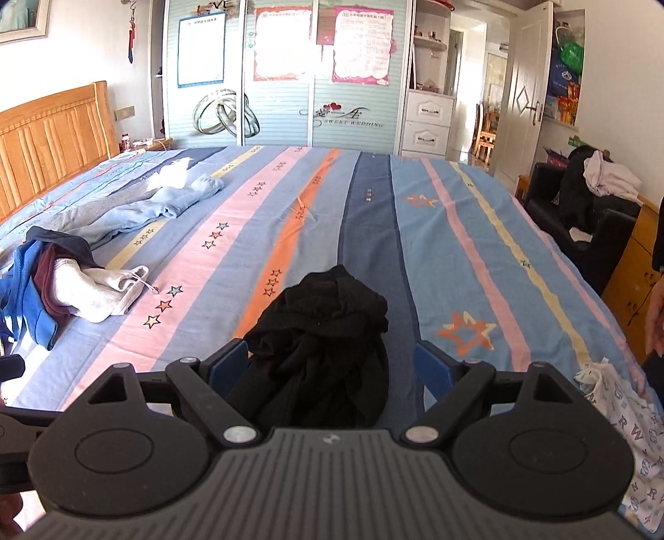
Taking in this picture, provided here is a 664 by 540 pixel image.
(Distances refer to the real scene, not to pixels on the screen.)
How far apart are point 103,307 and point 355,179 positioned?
0.94 metres

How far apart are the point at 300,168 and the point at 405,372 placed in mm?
994

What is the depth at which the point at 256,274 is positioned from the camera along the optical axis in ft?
2.02

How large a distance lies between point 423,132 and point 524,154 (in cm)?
94.9

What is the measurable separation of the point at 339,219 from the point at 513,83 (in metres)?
2.81

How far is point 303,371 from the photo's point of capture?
1.163 feet

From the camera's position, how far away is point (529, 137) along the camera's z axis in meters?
2.04

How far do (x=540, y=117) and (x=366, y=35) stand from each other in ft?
4.91

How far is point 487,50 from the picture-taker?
3.48 m

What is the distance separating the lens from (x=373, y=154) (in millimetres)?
1490

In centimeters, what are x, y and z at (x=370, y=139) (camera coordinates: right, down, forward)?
(29.7, -101.9, 228.0)

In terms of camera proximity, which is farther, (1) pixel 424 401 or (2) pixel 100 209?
(2) pixel 100 209

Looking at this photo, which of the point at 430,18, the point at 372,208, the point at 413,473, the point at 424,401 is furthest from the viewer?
the point at 430,18

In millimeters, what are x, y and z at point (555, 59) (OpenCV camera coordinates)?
(1792, -1686, 1549)

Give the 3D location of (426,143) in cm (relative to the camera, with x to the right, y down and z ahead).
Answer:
(74.9, -100.8, 225.3)

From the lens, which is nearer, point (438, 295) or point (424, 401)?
point (424, 401)

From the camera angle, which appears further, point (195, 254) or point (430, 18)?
point (430, 18)

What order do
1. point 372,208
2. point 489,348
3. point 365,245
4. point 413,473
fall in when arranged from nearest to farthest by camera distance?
point 413,473, point 489,348, point 365,245, point 372,208

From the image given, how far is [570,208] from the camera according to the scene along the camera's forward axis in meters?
1.18

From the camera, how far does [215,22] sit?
5.657 feet

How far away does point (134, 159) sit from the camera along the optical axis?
1430 mm

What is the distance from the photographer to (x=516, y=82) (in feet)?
7.21

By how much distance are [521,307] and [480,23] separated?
4.77m
